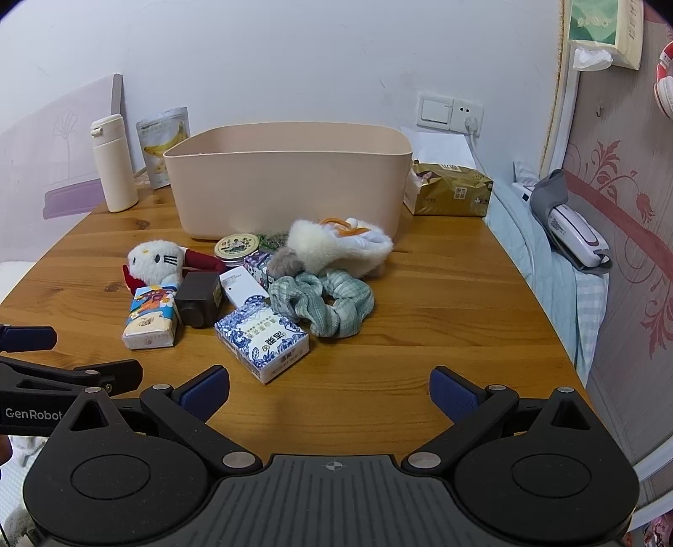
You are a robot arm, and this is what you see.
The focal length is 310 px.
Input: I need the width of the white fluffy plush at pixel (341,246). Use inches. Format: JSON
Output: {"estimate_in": 1.9}
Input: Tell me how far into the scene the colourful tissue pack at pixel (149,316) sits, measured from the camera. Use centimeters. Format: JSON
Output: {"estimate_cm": 23.6}
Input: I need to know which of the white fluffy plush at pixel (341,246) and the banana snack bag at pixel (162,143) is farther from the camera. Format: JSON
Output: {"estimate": "banana snack bag"}
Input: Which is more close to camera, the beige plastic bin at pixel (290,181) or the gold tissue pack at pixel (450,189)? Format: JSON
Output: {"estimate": "beige plastic bin"}
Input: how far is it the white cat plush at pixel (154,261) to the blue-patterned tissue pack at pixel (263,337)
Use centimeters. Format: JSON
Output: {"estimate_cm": 14.9}
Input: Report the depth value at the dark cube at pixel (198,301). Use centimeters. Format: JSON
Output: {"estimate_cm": 24.3}
